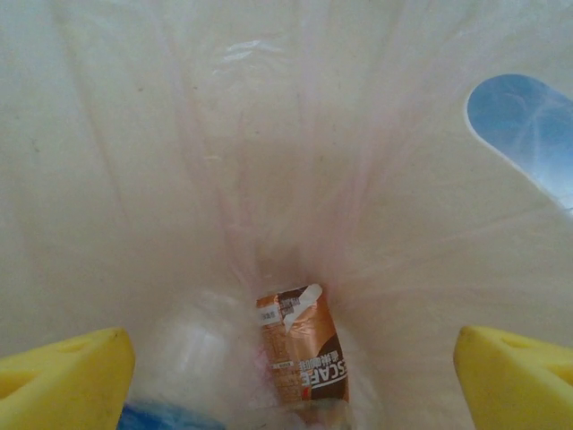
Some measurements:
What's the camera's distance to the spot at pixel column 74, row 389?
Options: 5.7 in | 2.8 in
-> 2.8 in
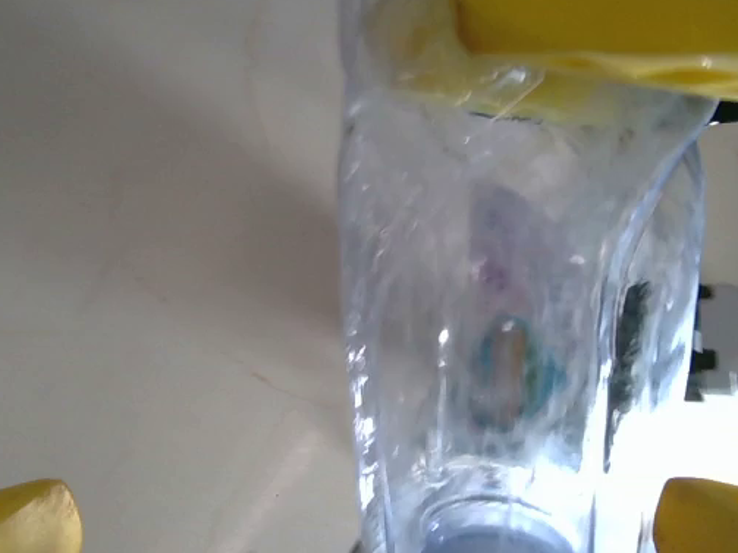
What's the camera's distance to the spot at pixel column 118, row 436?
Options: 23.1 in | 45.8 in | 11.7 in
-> 11.7 in
